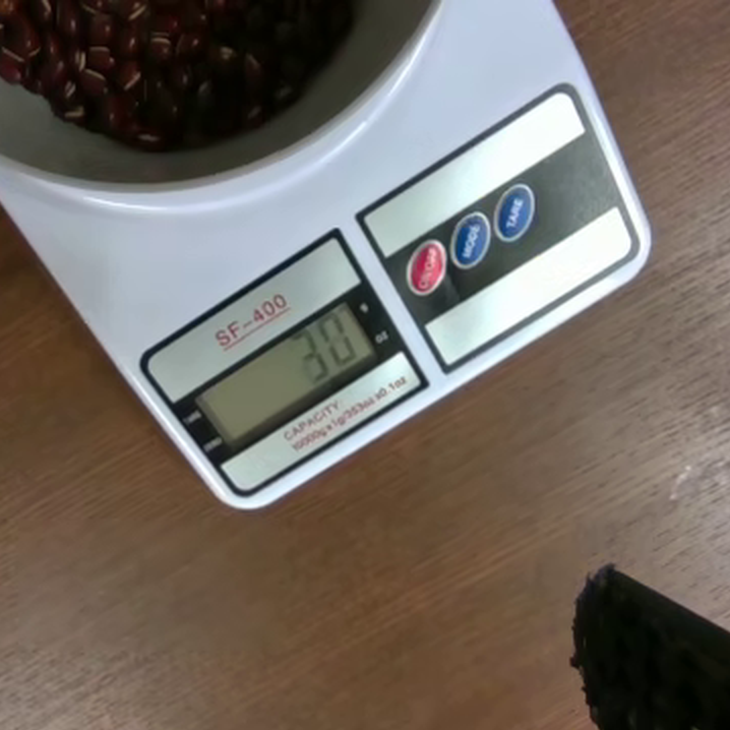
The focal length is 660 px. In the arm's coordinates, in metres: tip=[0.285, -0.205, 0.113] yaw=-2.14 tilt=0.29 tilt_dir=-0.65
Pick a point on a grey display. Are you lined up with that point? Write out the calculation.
Grey display: at (303, 387)
Where the gripper would land: (267, 421)
Error right in the image ~ 0.011 m
Error up in the image ~ 0.011 m
Image right, in the arm's axes = (cos(yaw), sin(yaw)) = (cos(-2.14), sin(-2.14)) = (-0.539, -0.842)
Image up, in the arm's axes = (-sin(yaw), cos(yaw)) = (0.842, -0.539)
Move = error right * image right + error up * image up = 0.011 * (-0.539, -0.842) + 0.011 * (0.842, -0.539) = (0.003, -0.015) m
Target = tip + move = (0.285, -0.205) + (0.003, -0.015) = (0.288, -0.220) m
Length of the move = sqrt(0.003**2 + (-0.015)**2) = 0.015 m
Lined up (within 0.02 m)? 0.015 < 0.02, so yes
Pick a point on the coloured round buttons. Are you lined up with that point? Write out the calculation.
Coloured round buttons: at (468, 240)
Where the gripper would land: (267, 421)
Error right in the image ~ 0.057 m
Error up in the image ~ 0.053 m
Image right, in the arm's axes = (cos(yaw), sin(yaw)) = (cos(-2.14), sin(-2.14)) = (-0.539, -0.842)
Image up, in the arm's axes = (-sin(yaw), cos(yaw)) = (0.842, -0.539)
Move = error right * image right + error up * image up = 0.057 * (-0.539, -0.842) + 0.053 * (0.842, -0.539) = (0.014, -0.077) m
Target = tip + move = (0.285, -0.205) + (0.014, -0.077) = (0.299, -0.282) m
Length of the move = sqrt(0.014**2 + (-0.077)**2) = 0.078 m
Lined up (within 0.02 m)? 0.078 >= 0.02, so no
